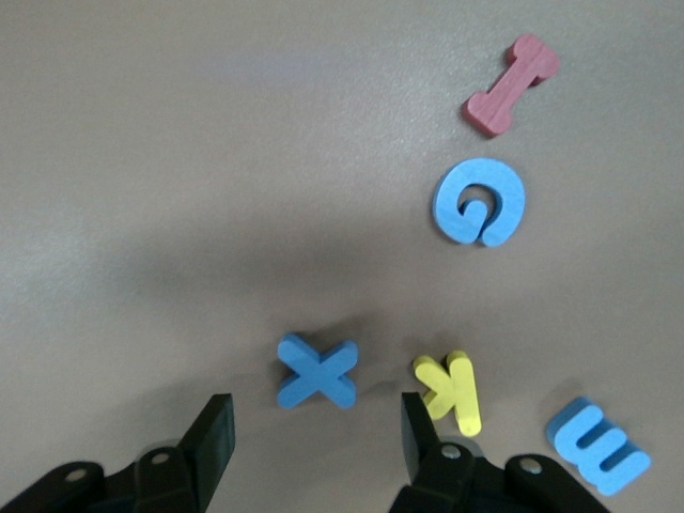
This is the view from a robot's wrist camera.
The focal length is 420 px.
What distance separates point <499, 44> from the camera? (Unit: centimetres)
14.6 centimetres
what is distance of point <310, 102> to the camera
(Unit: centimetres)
15.2 centimetres
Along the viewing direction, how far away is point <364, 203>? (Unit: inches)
6.2 inches
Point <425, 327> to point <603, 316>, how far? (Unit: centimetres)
6.9 centimetres
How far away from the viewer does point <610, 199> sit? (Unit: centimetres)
15.3 centimetres
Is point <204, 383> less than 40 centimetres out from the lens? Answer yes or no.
yes
